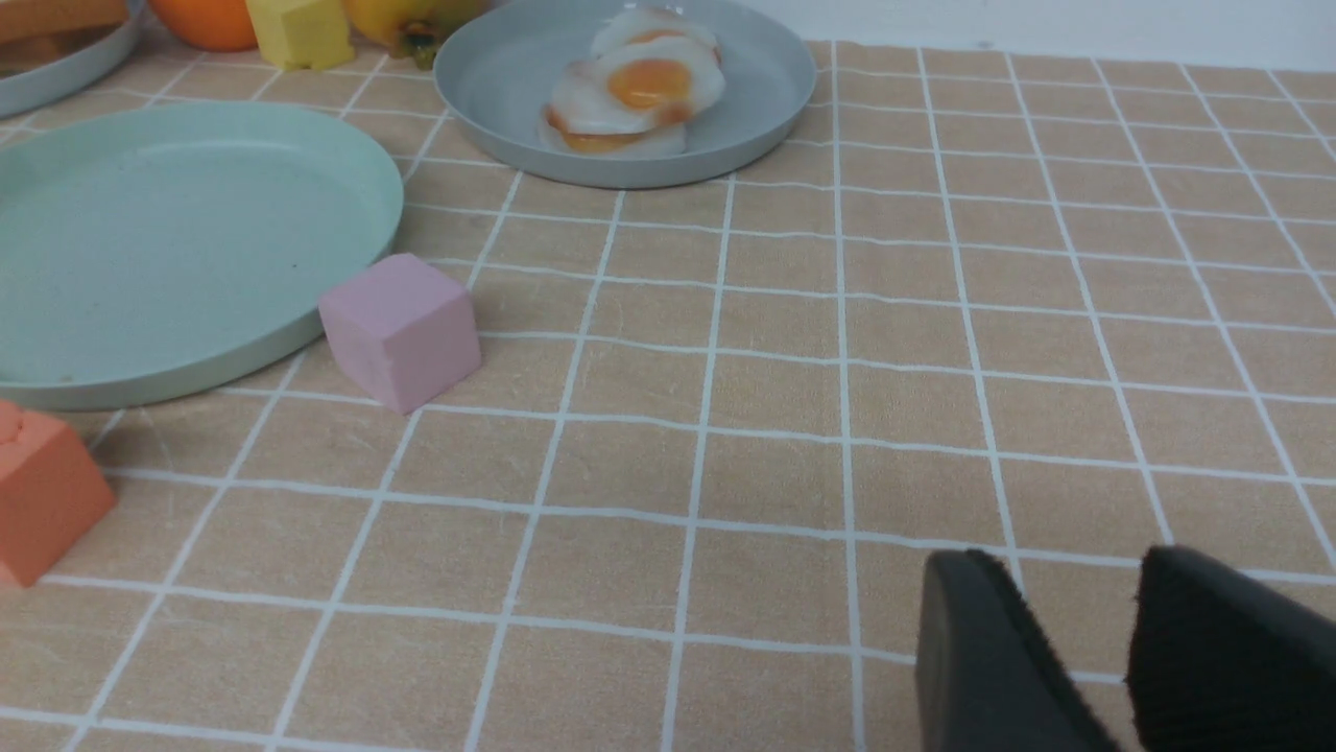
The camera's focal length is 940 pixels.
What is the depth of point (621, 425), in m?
0.319
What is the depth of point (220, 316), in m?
0.352
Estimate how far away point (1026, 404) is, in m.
0.330
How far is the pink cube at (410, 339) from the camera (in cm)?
31.3
